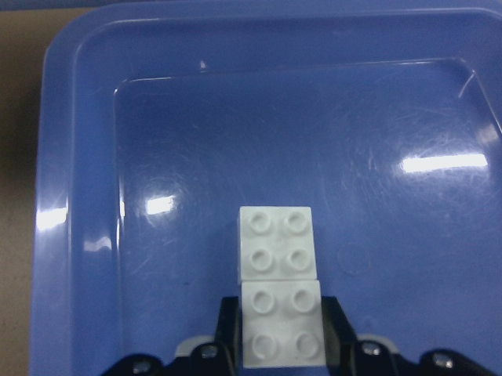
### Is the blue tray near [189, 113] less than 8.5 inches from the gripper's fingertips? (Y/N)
Y

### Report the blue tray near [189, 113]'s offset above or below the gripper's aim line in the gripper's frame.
up: 3.7 inches

